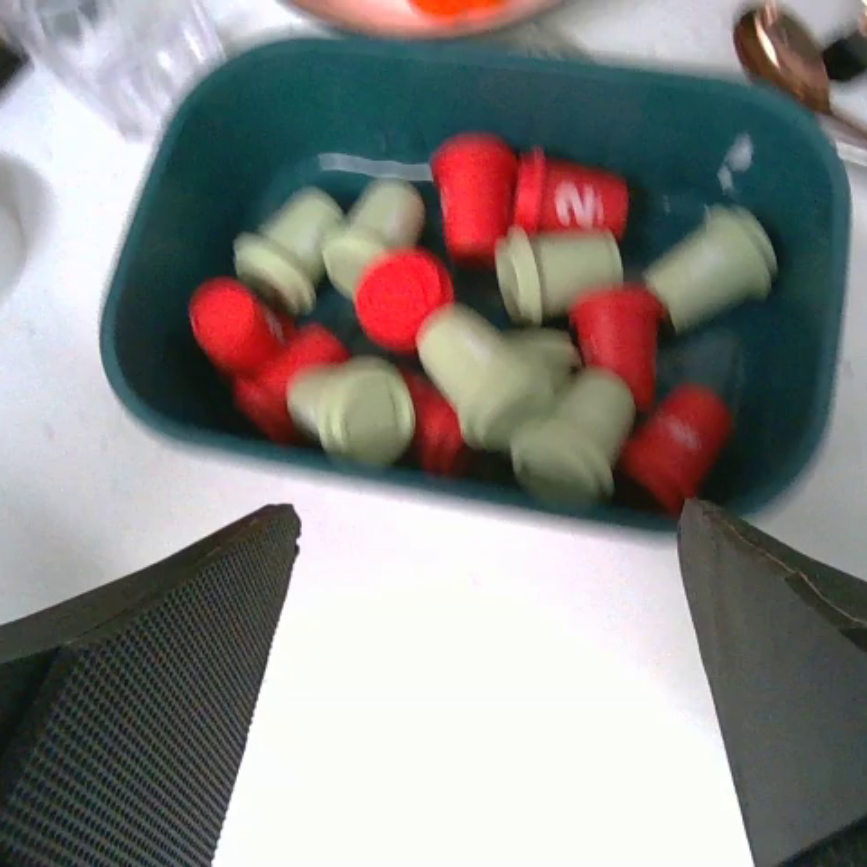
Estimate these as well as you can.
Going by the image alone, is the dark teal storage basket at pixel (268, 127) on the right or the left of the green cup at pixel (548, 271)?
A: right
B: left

B

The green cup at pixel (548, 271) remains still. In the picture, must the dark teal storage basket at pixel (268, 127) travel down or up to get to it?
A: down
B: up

A

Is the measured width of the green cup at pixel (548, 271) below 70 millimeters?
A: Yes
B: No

A

